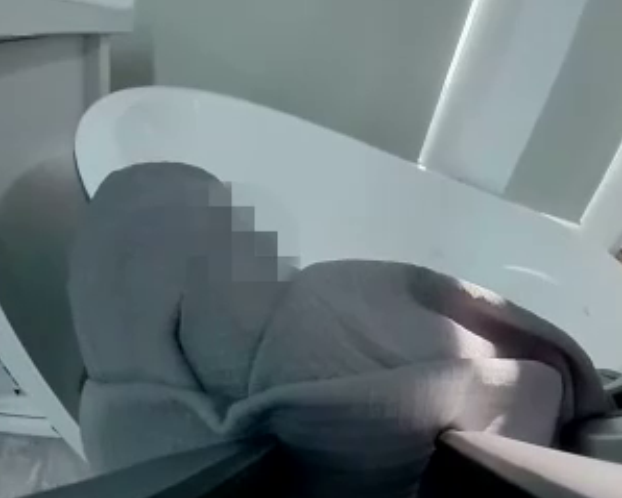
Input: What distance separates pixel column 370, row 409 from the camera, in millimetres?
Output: The depth of pixel column 370, row 409 is 74 millimetres.
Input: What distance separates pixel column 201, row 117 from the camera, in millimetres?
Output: The depth of pixel column 201, row 117 is 455 millimetres.
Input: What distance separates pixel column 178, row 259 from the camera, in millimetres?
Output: The depth of pixel column 178, row 259 is 105 millimetres.
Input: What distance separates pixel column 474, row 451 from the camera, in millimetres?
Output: The depth of pixel column 474, row 451 is 62 millimetres.
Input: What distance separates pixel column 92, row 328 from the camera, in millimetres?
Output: The depth of pixel column 92, row 328 is 103 millimetres.
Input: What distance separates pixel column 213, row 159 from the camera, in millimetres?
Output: The depth of pixel column 213, row 159 is 467 millimetres.
